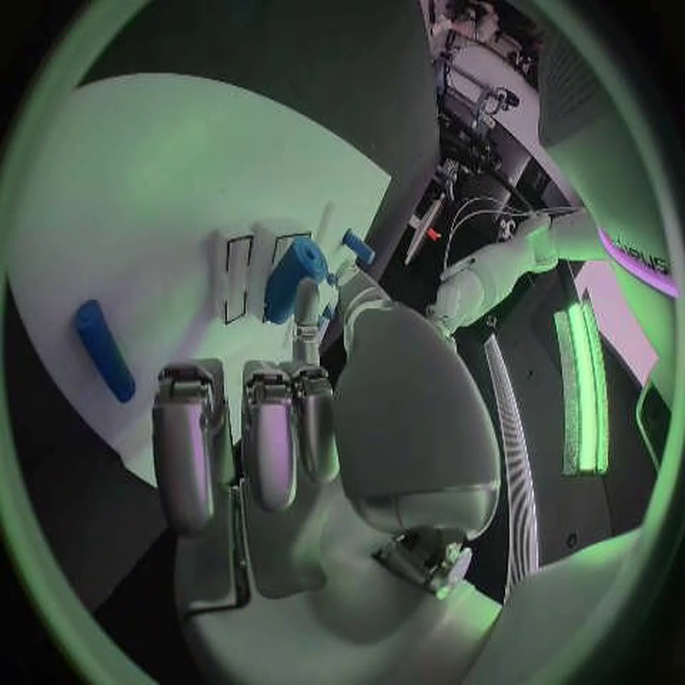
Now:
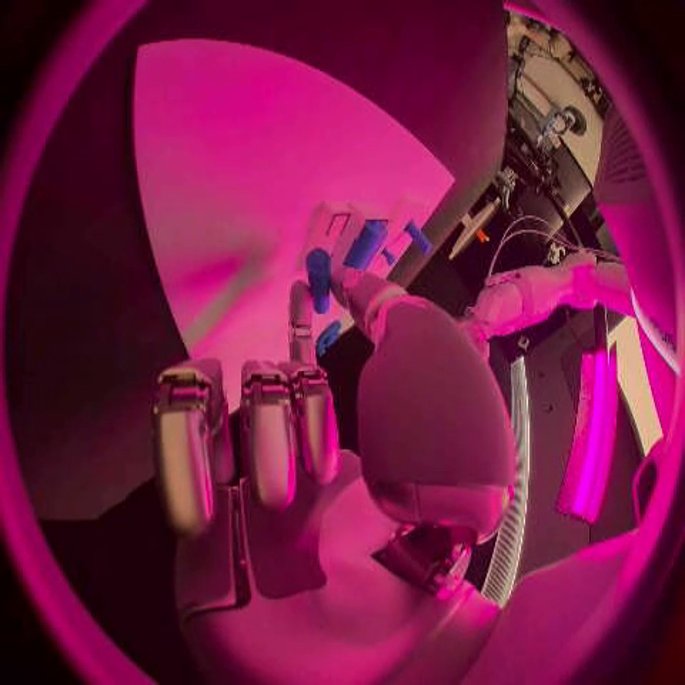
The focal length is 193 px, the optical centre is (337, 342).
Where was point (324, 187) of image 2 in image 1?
[216, 216]
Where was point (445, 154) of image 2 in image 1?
[374, 149]
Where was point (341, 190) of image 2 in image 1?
[242, 214]
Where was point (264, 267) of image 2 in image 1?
[169, 329]
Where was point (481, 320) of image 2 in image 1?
[442, 316]
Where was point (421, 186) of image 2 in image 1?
[352, 190]
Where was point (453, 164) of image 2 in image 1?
[386, 161]
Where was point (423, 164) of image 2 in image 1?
[347, 164]
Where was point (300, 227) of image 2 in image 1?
[199, 272]
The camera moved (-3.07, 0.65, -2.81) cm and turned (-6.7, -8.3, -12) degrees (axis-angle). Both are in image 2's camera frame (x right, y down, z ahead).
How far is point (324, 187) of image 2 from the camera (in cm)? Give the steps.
Match in image 1: (216, 216)
Lens distortion: too large to triangulate
Depth ≈ 11.2 cm
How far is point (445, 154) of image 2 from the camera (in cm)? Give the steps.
Match in image 1: (374, 149)
Lens distortion: too large to triangulate
Depth ≈ 17.3 cm
